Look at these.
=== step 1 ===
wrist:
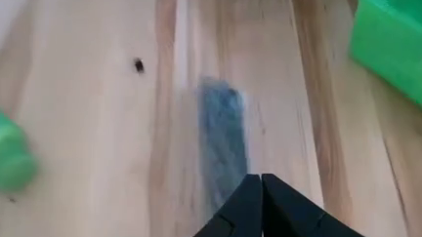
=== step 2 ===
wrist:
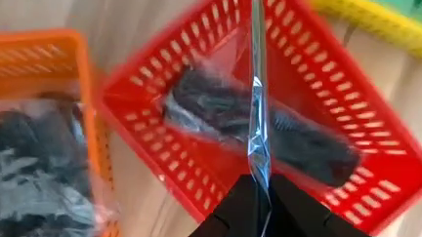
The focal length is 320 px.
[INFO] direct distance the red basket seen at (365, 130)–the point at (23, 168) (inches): 7.2
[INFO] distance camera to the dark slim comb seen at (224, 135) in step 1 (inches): 7.6
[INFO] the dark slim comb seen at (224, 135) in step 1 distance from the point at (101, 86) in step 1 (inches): 3.4
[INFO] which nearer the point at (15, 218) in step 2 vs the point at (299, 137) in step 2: point at (15, 218) in step 2
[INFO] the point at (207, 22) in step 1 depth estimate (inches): 9.3
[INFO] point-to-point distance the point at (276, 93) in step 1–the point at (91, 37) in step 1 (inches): 5.3
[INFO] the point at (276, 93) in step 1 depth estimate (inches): 8.1
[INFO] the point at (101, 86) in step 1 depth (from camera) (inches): 8.3
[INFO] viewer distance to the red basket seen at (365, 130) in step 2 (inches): 7.0
